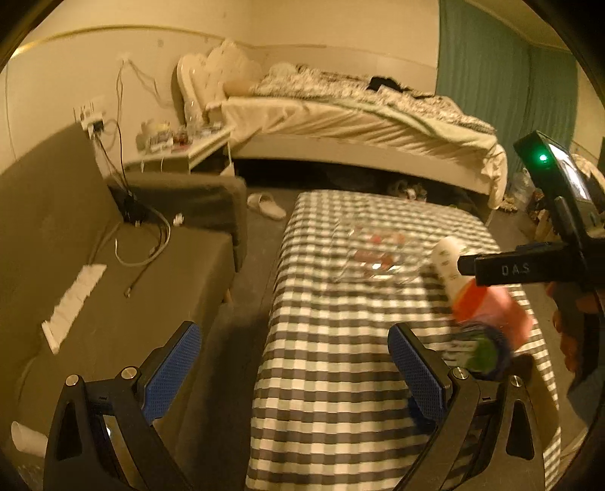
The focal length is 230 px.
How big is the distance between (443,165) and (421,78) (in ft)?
5.691

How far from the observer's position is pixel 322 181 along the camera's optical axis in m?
1.566

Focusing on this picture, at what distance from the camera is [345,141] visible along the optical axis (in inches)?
44.72

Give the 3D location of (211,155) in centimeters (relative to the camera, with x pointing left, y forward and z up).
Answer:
(42.7, 107.2, 53.8)

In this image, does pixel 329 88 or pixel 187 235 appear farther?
pixel 329 88

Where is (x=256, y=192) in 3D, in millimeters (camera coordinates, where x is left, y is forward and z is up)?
(236, 1432, 421)

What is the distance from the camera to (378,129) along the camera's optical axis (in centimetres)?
106.8

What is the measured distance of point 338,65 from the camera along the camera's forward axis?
187.1cm

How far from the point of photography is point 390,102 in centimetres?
102.7

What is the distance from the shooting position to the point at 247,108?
1.105 m

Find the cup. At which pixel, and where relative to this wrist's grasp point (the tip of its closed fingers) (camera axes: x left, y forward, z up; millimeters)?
(449,265), offset (-184, 99, 27)

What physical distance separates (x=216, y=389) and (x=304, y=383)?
1.922 feet

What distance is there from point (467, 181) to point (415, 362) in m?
1.561

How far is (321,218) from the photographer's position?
0.350m

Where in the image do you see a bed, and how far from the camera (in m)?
(359, 121), 1.059 m

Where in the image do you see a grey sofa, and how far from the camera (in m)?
[95, 265], 0.534 m

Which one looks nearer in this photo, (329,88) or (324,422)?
(324,422)

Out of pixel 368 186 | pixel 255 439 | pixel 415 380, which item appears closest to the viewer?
pixel 415 380

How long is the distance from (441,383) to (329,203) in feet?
1.165

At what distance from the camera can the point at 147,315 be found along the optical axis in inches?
17.58
